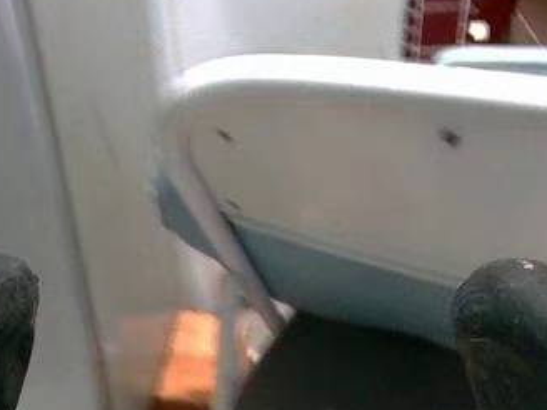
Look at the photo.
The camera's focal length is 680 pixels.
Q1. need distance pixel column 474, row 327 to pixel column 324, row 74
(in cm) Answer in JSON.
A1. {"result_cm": 27.8}

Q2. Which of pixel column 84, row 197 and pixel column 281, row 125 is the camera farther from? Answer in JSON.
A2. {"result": "pixel column 84, row 197"}

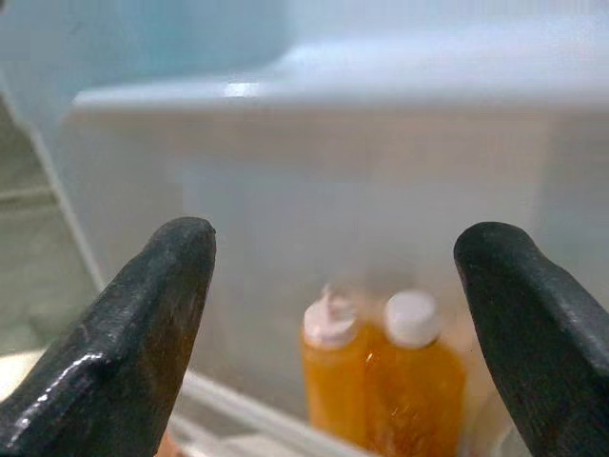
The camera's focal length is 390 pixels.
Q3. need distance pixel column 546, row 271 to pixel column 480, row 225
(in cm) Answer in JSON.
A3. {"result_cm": 2.2}

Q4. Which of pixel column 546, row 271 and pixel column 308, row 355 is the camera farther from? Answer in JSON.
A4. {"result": "pixel column 308, row 355"}

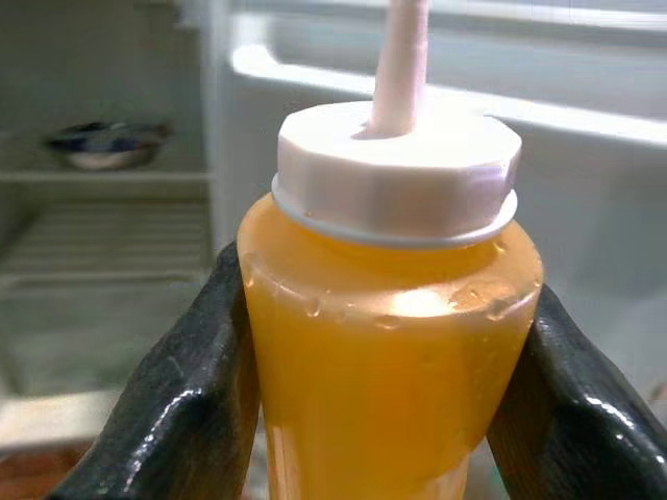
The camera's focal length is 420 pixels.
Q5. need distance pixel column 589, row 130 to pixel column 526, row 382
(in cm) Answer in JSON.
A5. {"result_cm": 17.7}

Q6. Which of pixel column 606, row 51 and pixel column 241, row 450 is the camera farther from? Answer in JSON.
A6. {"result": "pixel column 606, row 51"}

